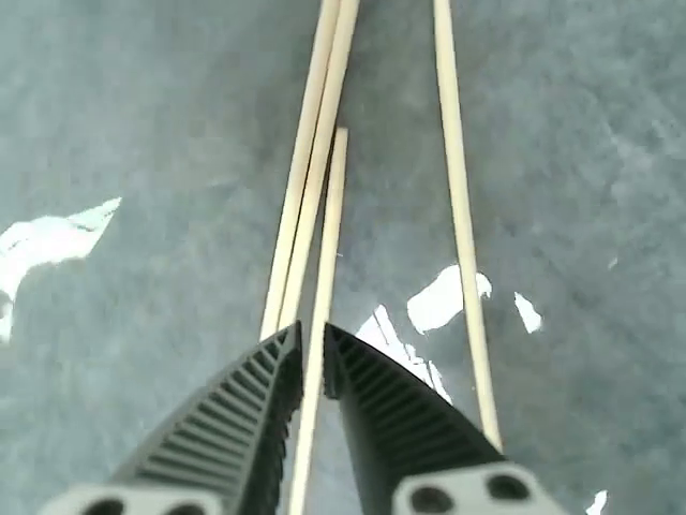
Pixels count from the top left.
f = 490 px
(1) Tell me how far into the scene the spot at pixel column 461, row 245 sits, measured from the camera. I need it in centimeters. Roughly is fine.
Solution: 15
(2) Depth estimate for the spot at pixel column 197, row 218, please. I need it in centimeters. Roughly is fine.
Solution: 15
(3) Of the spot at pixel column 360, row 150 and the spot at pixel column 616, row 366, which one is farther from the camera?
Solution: spot at pixel column 616, row 366
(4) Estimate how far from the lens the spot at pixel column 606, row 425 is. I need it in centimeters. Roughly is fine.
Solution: 19
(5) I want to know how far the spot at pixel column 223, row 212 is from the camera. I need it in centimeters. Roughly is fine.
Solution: 15
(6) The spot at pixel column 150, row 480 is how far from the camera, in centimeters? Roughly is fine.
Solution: 8
